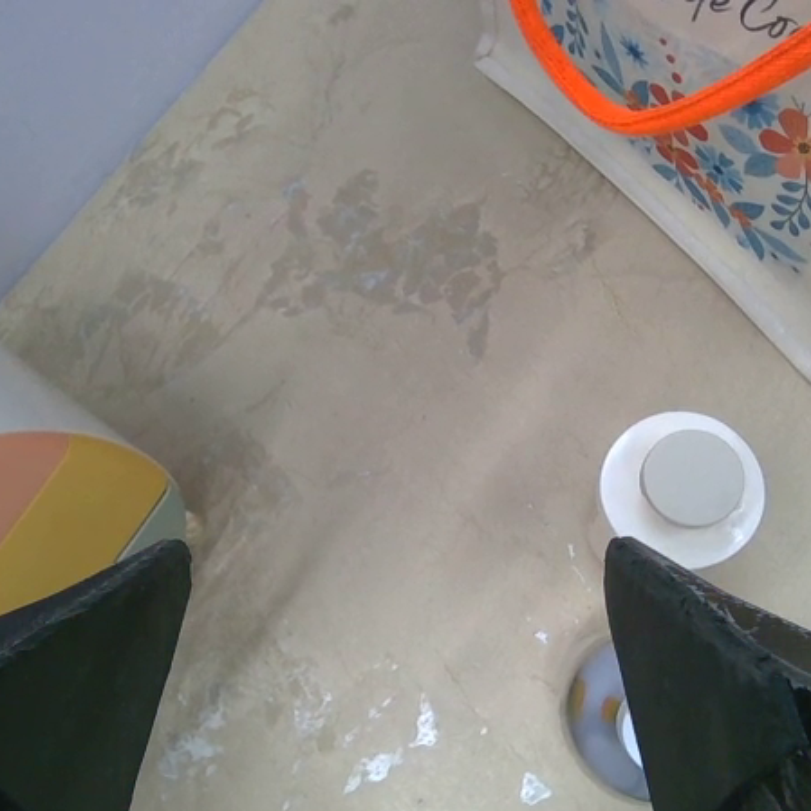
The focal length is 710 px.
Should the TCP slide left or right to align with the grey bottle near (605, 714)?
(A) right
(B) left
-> (A) right
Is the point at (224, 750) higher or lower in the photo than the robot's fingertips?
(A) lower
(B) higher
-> (A) lower
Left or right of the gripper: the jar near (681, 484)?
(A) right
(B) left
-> (A) right
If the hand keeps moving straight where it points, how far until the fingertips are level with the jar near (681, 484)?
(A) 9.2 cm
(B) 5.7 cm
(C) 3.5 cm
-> (A) 9.2 cm
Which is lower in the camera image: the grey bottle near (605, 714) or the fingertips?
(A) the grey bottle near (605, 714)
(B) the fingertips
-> (A) the grey bottle near (605, 714)
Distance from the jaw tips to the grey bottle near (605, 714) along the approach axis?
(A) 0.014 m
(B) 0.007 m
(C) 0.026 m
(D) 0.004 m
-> (C) 0.026 m
